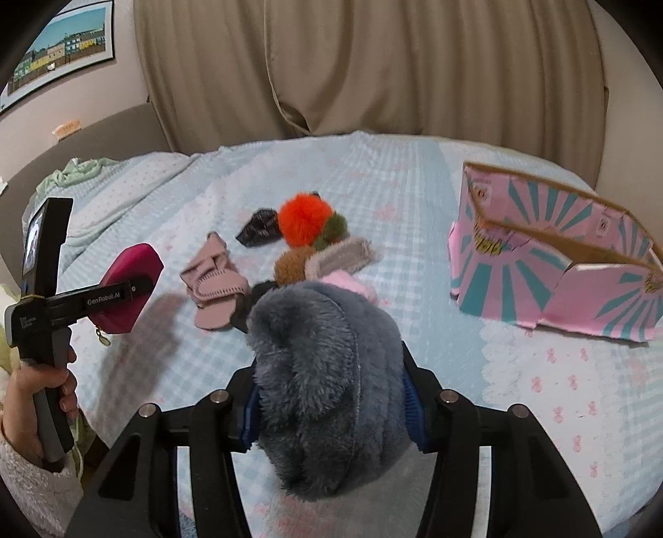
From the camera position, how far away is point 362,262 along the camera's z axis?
0.955 feet

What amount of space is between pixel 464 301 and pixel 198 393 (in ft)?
0.85

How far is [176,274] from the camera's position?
0.33 metres

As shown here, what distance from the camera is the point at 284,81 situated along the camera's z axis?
2.351 ft

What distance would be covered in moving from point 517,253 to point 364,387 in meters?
0.17

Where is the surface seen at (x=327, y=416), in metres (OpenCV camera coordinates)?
(-0.001, 0.046, 0.079)

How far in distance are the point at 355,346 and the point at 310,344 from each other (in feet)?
0.05

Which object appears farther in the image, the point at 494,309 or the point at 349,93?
the point at 349,93

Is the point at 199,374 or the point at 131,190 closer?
the point at 199,374

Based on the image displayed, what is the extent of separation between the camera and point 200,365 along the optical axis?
21.1cm

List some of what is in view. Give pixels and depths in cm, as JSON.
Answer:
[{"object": "light blue bedspread", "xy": [414, 198], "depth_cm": 41.0}, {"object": "orange pompom", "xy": [304, 221], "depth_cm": 29.1}, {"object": "dark patterned cloth", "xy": [259, 231], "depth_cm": 33.5}]

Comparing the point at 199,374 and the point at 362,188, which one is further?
the point at 362,188

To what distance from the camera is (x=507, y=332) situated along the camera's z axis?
196 mm

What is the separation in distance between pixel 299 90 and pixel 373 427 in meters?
1.02

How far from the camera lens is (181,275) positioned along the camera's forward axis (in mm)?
278

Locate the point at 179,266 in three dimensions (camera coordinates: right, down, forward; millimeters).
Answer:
(-235, -26, 341)

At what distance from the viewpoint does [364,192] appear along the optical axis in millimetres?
439

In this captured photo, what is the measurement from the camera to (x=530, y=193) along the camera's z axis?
24.9 cm
